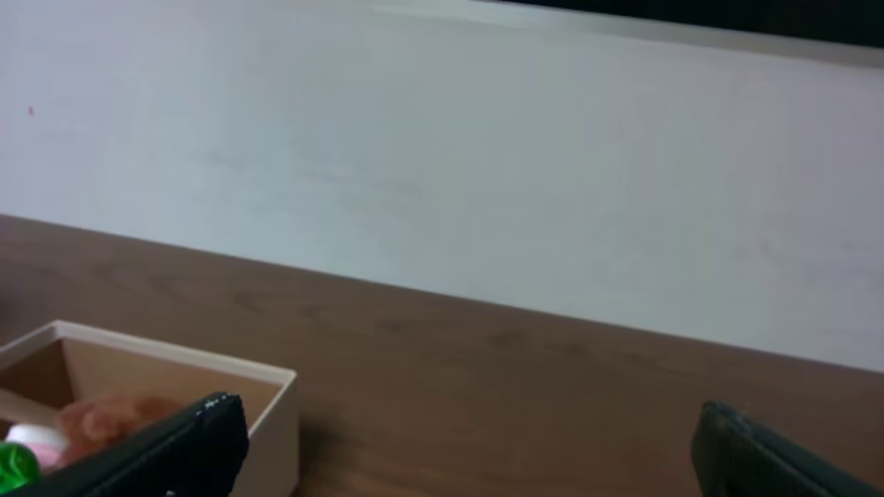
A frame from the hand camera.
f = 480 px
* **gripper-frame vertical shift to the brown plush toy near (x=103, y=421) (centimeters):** down: 13.3
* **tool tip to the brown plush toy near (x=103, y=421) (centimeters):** 29.1
